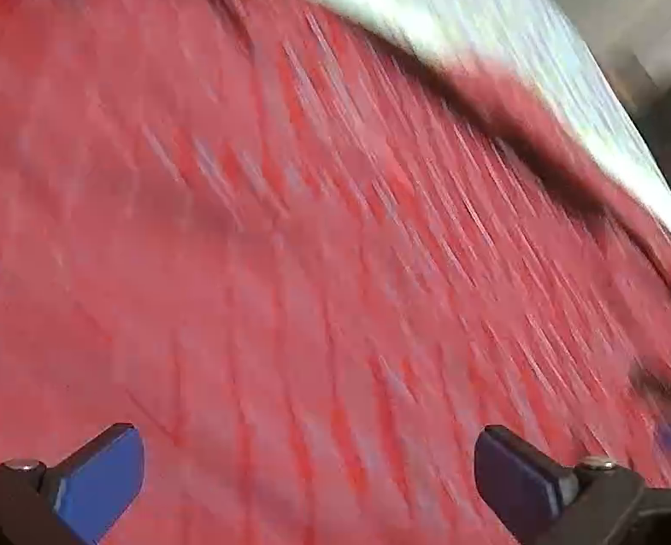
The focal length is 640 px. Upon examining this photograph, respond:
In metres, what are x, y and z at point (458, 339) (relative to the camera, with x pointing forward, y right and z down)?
(0.380, 0.075, 0.040)

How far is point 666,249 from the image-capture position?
0.720m

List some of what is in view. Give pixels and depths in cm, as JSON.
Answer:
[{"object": "red garment", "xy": [145, 211], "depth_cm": 28.6}, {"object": "cloth", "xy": [113, 177], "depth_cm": 28.4}]

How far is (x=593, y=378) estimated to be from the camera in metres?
0.454

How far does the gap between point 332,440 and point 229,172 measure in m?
0.153

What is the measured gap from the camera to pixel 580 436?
0.403 metres

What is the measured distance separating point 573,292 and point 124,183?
1.244 ft

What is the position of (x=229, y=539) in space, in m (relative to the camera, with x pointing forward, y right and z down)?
(0.221, -0.039, 0.100)

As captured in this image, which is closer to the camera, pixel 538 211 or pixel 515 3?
pixel 538 211

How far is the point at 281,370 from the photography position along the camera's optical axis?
0.284m

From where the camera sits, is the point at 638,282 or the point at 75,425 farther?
the point at 638,282

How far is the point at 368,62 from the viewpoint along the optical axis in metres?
0.523

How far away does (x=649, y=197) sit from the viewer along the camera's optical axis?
0.869 m

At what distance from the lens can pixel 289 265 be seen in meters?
0.326

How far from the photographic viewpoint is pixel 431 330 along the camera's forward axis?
0.369 meters

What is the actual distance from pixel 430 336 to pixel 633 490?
0.278 meters

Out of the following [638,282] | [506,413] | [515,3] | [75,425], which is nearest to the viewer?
[75,425]

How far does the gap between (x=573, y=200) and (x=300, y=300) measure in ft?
1.380
